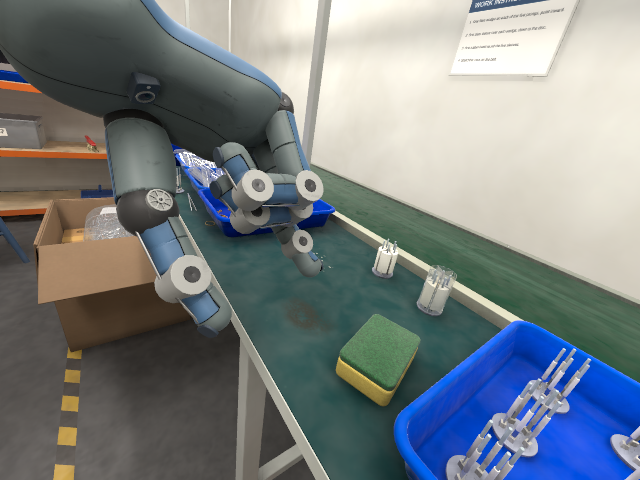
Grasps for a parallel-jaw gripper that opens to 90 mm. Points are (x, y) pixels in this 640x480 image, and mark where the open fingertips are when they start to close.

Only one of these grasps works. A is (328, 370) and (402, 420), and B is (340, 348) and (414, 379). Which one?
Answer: B

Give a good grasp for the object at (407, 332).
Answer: [[338, 352], [412, 377]]

